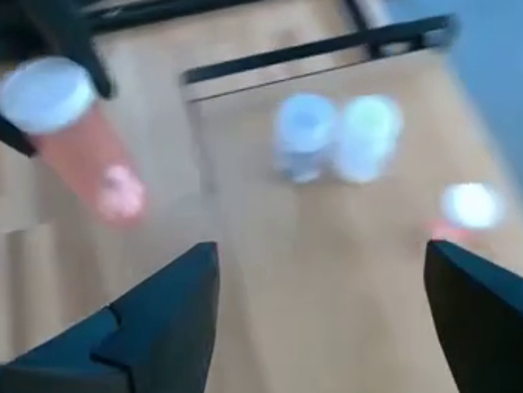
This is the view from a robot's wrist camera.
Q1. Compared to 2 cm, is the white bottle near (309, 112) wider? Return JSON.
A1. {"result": true}

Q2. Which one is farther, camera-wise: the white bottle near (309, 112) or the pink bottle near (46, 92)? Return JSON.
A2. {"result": "white bottle"}

